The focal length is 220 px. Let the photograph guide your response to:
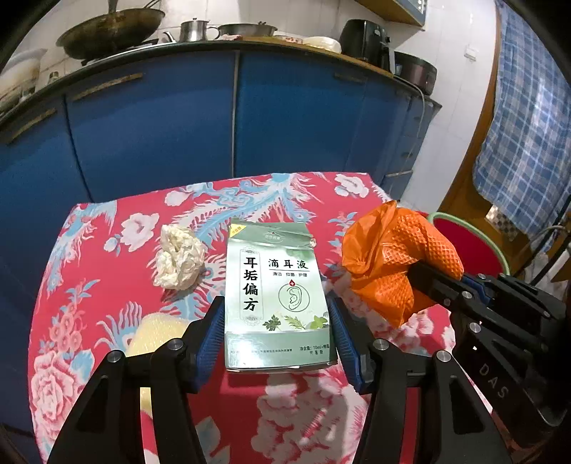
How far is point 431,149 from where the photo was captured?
1.044 metres

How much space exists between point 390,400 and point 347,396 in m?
0.123

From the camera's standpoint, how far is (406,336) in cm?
18.2

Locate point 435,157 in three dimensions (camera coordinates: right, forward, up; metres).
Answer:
(0.972, 1.049, 0.544)

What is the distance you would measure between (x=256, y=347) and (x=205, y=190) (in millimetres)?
276

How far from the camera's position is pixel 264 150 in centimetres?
57.1

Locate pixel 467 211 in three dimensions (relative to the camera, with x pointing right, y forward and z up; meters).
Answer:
(1.133, 0.963, 0.204)

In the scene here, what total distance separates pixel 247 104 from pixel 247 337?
1.708ft

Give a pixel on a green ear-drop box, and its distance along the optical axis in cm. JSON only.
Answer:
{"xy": [277, 296], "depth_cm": 11.5}

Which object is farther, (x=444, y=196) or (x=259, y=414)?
(x=444, y=196)

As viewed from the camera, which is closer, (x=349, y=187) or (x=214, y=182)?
(x=214, y=182)

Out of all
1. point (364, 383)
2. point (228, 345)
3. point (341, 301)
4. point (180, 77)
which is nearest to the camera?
point (364, 383)

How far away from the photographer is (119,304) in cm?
17.5

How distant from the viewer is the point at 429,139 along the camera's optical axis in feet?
3.368

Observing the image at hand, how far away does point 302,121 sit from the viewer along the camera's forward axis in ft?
1.853

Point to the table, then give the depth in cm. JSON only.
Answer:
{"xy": [107, 286], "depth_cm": 18.6}

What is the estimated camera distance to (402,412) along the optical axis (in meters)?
0.042

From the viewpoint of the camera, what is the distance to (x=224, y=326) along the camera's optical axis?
0.103 meters

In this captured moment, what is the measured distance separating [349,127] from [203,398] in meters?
0.818
